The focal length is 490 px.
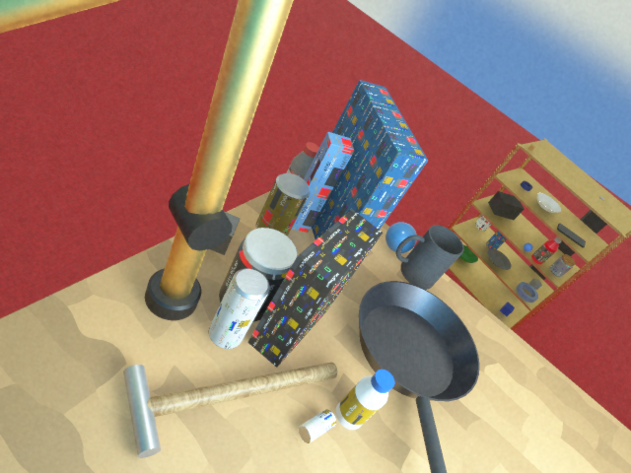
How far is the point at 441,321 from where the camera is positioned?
3.068 feet

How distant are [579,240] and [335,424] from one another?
195.7 cm

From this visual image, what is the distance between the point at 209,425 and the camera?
64.2 cm

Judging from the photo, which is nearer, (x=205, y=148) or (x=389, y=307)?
(x=205, y=148)

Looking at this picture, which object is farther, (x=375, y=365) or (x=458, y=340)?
(x=458, y=340)

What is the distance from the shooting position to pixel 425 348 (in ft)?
2.925

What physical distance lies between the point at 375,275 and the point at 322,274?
383mm

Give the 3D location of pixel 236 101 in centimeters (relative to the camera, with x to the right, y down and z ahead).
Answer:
(-8.0, -13.6, 48.8)

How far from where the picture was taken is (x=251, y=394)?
0.679 m

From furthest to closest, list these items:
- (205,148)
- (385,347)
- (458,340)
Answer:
1. (458,340)
2. (385,347)
3. (205,148)

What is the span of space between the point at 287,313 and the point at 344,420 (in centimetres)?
18.5

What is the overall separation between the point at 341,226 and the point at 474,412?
422 millimetres

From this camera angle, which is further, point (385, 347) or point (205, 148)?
point (385, 347)

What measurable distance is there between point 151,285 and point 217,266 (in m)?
0.142

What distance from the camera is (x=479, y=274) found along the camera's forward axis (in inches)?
108.46

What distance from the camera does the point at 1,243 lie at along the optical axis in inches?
67.55

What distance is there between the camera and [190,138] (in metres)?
2.560

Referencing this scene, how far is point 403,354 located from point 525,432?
0.826 ft

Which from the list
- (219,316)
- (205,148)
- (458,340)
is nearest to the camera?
(205,148)

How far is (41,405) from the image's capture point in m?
0.578

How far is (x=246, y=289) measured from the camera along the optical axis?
648mm

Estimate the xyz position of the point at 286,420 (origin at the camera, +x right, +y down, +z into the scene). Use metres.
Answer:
(-0.041, 0.261, 0.690)

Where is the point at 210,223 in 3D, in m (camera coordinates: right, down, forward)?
(-0.129, -0.016, 0.597)
